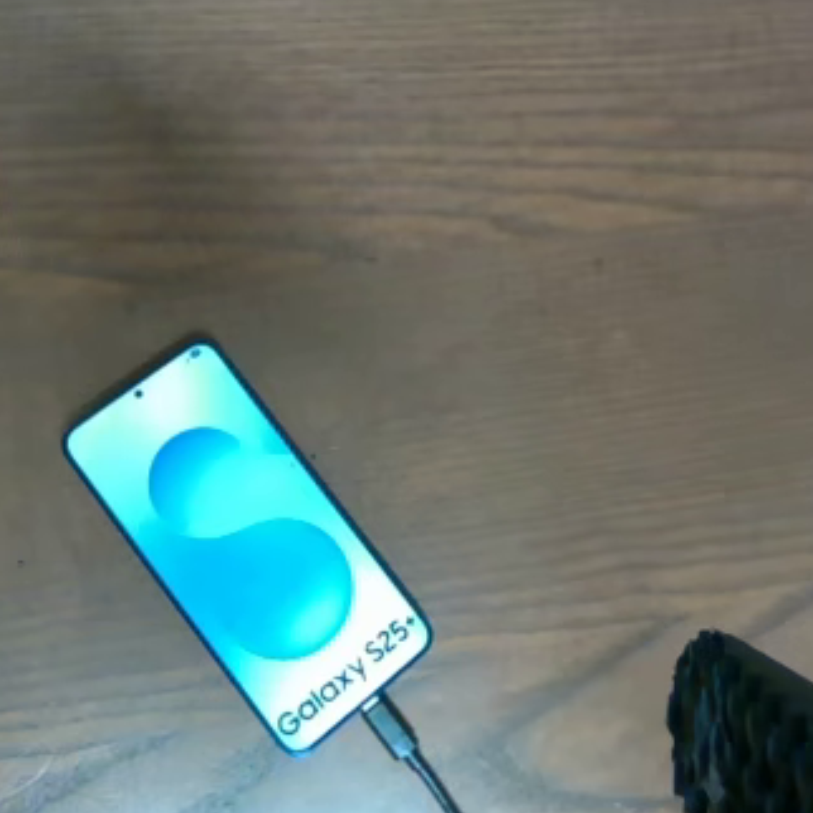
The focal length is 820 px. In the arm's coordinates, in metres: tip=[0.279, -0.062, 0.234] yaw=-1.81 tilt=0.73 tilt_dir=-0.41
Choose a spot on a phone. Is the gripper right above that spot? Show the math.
Phone: pixel (284, 589)
Where the gripper would land: (233, 626)
Error right in the image ~ 0.019 m
Error up in the image ~ 0.015 m
Image right, in the arm's axes = (cos(yaw), sin(yaw)) = (cos(-1.81), sin(-1.81)) = (-0.237, -0.972)
Image up, in the arm's axes = (-sin(yaw), cos(yaw)) = (0.972, -0.237)
Move = error right * image right + error up * image up = 0.019 * (-0.237, -0.972) + 0.015 * (0.972, -0.237) = (0.010, -0.022) m
Target = tip + move = (0.279, -0.062) + (0.010, -0.022) = (0.289, -0.084) m
Distance to move = sqrt(0.010**2 + (-0.022)**2) = 0.024 m
Lined up (within 0.02 m)? 0.024 >= 0.02, so no
